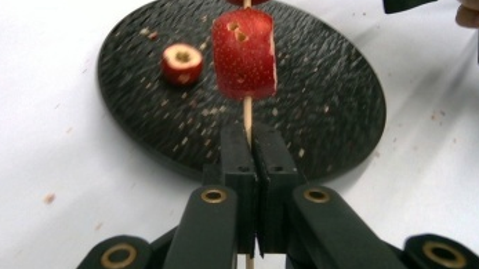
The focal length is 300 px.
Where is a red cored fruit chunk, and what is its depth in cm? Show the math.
Pixel: (242, 32)
Edge pixels: (240, 10), (246, 95)
Size in pixels = sqrt((246 - 240)**2 + (95 - 10)**2) = 85 px
True size ~ 2.3 cm
Distance = focal length * true size / size in pixels = 300 * 2.3 / 85 = 8.1 cm
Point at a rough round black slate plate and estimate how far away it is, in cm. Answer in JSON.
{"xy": [325, 109], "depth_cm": 21.7}
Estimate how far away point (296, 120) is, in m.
0.209
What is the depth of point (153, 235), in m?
0.158
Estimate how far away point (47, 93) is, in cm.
20.9
